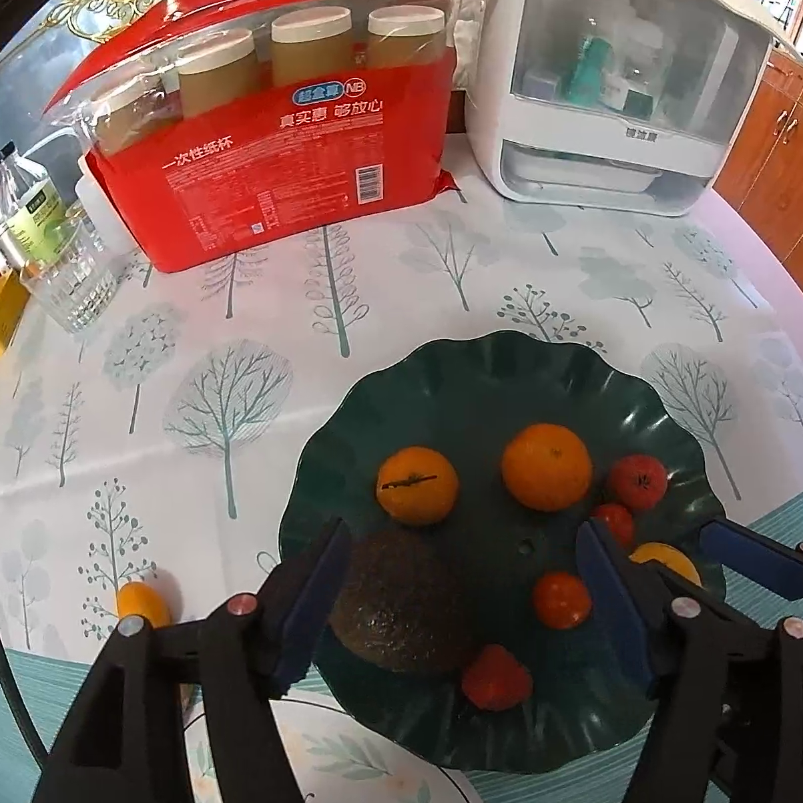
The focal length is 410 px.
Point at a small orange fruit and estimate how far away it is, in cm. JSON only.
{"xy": [414, 480], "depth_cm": 18.9}
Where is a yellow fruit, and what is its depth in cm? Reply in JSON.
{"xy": [136, 598], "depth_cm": 15.6}
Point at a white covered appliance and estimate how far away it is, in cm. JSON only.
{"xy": [615, 86], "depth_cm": 24.1}
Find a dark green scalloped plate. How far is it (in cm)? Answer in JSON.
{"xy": [459, 399], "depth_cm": 23.6}
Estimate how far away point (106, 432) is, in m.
0.220
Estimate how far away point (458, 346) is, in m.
0.239
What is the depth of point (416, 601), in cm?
14.9
